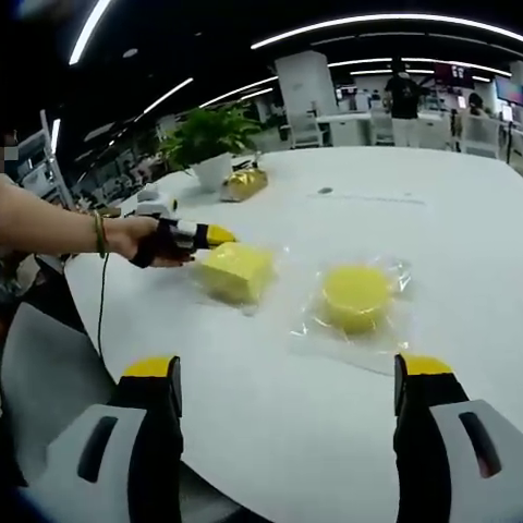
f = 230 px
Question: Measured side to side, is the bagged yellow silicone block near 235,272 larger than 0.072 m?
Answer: Yes

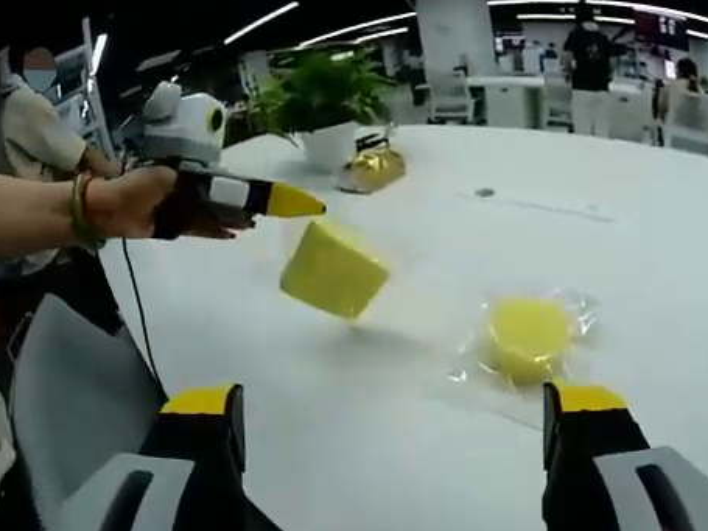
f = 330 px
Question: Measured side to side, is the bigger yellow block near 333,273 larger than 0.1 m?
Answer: No

